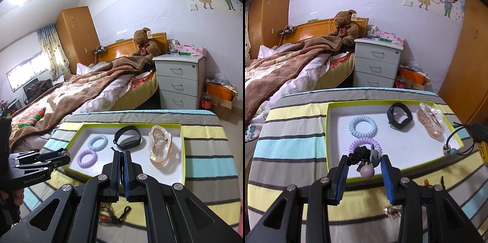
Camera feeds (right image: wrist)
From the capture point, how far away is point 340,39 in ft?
2.873

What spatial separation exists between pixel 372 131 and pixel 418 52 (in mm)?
1322

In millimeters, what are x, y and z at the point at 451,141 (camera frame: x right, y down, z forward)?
(210, 45, 223)

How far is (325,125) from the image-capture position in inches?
8.71

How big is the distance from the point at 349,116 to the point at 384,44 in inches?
32.06

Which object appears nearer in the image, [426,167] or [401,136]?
[426,167]

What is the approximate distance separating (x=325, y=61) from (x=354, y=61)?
295mm

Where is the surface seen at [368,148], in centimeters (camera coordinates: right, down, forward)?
(0.4, 4.6, 19.5)

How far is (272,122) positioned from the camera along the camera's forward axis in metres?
0.208

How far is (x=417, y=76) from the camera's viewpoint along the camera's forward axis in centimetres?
106.6

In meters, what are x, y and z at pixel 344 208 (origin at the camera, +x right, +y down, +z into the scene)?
(-0.030, 0.120, 0.124)

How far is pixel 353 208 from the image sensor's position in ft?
0.411

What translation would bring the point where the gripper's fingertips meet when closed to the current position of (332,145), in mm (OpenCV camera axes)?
(-55, -3, 59)

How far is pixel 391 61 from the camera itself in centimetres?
84.4

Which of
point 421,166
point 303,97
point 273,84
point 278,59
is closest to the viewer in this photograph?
point 421,166

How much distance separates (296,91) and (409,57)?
1.243 metres

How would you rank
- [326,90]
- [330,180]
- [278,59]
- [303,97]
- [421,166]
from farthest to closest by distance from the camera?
[278,59]
[326,90]
[303,97]
[421,166]
[330,180]

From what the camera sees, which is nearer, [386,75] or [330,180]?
[330,180]

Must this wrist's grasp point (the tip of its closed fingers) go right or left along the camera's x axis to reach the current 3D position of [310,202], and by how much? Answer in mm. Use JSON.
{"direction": "left", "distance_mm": 30}

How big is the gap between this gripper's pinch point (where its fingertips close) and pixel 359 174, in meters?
0.051

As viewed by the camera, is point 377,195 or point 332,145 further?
point 332,145

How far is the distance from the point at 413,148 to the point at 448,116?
212mm

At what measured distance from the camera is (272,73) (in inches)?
20.89

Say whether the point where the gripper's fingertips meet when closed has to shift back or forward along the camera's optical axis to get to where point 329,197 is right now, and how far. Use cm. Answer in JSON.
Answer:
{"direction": "back", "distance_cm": 6.7}

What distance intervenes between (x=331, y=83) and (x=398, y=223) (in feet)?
2.730

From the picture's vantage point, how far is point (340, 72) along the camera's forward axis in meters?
0.818

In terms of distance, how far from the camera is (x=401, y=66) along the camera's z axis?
3.671 feet
